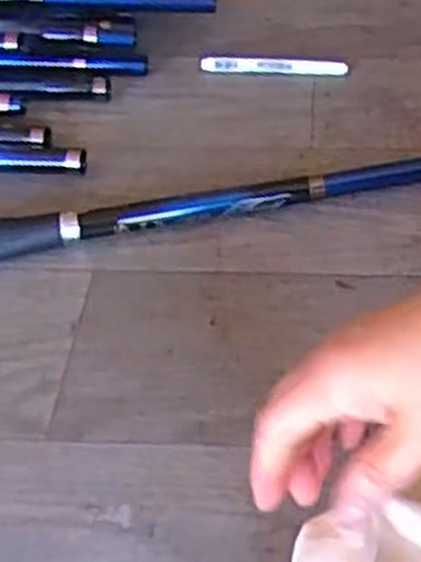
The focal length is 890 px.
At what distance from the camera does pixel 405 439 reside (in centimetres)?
34.7

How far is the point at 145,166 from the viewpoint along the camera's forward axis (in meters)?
0.661

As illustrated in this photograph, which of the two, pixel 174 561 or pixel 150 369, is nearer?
pixel 174 561

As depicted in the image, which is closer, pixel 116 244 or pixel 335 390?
pixel 335 390

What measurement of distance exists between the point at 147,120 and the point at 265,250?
0.165 m

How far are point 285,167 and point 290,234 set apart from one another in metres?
0.076

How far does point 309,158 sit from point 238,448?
0.247 m

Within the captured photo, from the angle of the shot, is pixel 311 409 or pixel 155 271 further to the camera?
pixel 155 271

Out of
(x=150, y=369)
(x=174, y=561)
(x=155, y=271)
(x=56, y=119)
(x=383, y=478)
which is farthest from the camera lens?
(x=56, y=119)

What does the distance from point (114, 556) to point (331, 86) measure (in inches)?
15.97

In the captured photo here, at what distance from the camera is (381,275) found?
1.871 feet

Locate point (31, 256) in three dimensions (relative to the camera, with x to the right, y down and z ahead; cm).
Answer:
(-11.7, -1.7, 59.9)

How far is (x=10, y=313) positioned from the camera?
57.6 cm

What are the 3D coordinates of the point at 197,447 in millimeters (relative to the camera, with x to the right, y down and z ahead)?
(-6, 89, 497)

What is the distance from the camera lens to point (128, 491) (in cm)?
48.5

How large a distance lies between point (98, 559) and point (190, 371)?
11.6 centimetres

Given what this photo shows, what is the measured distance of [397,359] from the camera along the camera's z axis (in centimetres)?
34.5

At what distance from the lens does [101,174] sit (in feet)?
2.168

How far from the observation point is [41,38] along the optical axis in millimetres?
713

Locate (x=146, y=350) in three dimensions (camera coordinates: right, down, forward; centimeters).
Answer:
(-3.8, 4.1, 54.8)

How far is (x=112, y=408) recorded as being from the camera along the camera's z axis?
1.710 feet

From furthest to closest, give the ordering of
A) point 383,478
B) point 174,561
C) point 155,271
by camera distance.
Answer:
point 155,271
point 174,561
point 383,478

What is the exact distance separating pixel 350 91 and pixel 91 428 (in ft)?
1.139
